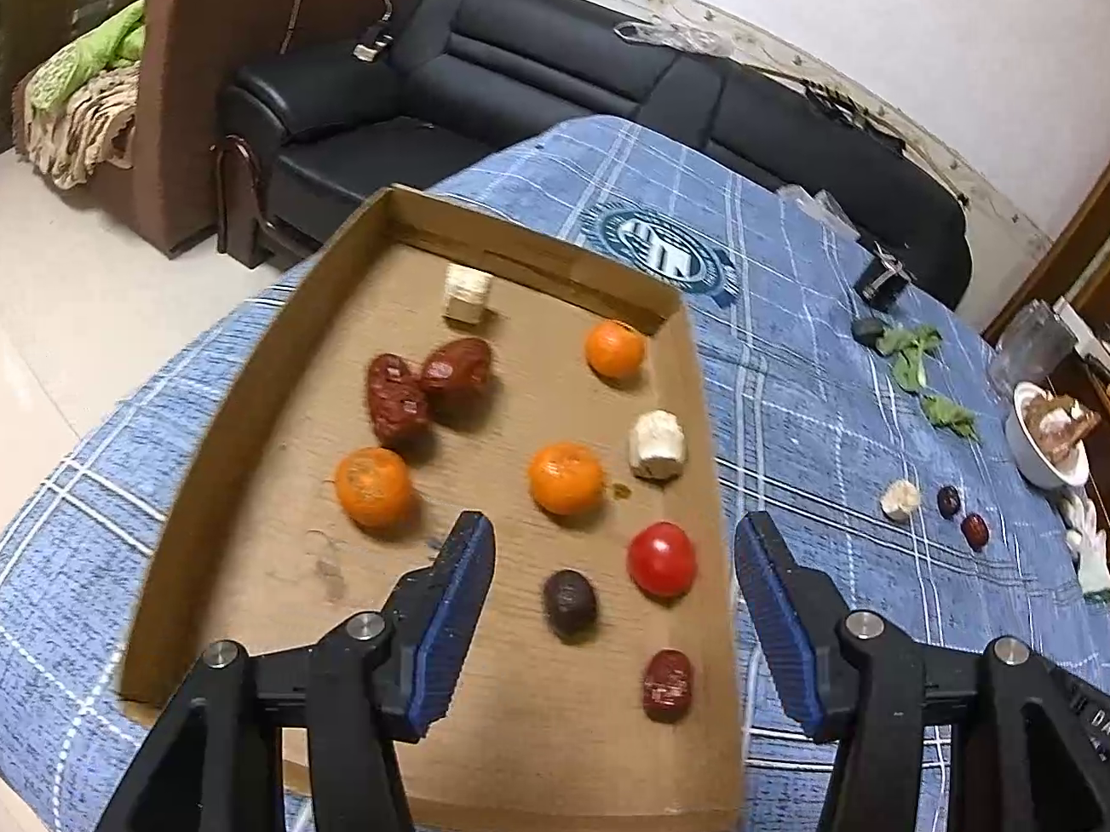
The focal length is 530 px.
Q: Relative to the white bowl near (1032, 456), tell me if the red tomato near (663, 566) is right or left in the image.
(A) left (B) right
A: (A)
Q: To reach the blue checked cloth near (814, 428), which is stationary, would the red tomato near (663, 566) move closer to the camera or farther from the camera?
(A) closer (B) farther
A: (B)
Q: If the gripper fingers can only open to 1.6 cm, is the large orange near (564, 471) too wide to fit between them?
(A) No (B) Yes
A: (B)
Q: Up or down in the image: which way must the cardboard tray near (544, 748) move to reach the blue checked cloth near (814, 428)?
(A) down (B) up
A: (B)
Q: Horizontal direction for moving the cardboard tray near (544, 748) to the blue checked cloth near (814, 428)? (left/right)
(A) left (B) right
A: (B)
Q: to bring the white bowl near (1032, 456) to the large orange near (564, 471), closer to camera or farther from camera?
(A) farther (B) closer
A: (B)
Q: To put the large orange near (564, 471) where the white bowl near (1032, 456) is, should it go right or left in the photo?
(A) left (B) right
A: (B)
